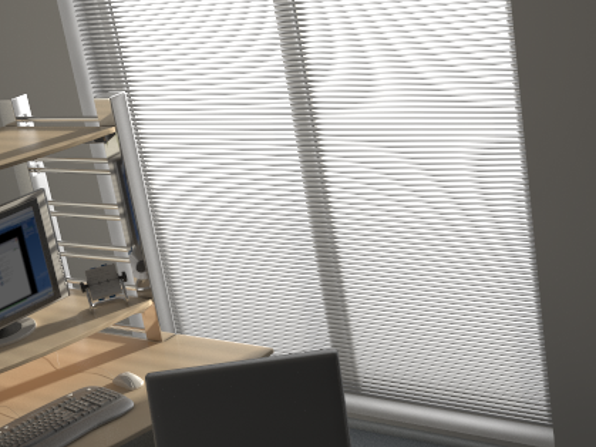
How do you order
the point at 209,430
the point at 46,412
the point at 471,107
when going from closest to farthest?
the point at 209,430 → the point at 46,412 → the point at 471,107

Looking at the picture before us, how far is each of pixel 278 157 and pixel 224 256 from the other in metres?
0.55

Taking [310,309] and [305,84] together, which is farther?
[310,309]

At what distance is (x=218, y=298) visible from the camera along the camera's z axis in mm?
5289

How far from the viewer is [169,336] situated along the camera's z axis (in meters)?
4.19

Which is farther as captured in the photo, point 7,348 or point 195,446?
point 7,348

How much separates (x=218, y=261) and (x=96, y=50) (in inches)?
40.4

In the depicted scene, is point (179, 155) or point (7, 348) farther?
point (179, 155)

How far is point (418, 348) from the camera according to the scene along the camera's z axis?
474 cm

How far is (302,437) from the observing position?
308 centimetres

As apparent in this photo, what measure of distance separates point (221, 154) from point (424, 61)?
3.11 feet

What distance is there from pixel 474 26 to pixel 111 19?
1725 millimetres

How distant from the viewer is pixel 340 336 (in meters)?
4.95

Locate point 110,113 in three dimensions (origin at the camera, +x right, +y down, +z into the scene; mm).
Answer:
(-587, -344, 3936)

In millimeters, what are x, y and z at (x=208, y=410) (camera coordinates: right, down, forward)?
(-222, 464, 3101)

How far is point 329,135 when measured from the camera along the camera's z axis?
464 centimetres

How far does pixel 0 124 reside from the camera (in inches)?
221

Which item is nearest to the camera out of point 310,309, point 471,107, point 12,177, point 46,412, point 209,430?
point 209,430

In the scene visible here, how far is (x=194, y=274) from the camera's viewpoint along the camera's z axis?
533 centimetres

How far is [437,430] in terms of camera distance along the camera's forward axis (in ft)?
15.6

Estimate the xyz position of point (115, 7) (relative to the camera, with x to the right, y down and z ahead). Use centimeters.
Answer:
(-73, -85, 504)

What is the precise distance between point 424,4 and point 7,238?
155cm

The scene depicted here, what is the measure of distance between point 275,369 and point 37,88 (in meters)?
2.71
